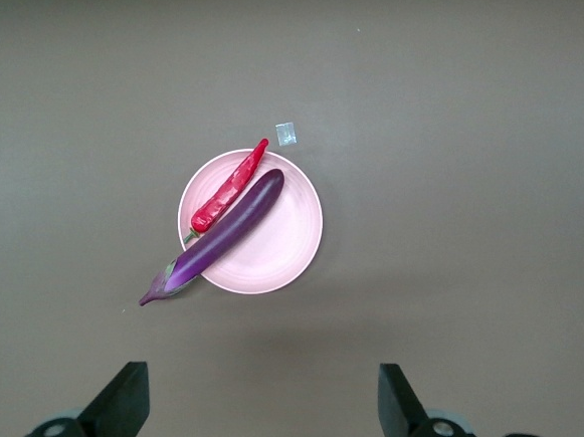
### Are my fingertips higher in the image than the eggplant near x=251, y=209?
No.

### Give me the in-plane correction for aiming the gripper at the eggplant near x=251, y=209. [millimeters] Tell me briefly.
I'd say 39 mm left and 51 mm up.

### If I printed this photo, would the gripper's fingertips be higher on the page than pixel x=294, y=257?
No.

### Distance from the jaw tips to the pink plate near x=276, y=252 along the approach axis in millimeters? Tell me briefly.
Close to 382 mm.

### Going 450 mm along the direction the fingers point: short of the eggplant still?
no

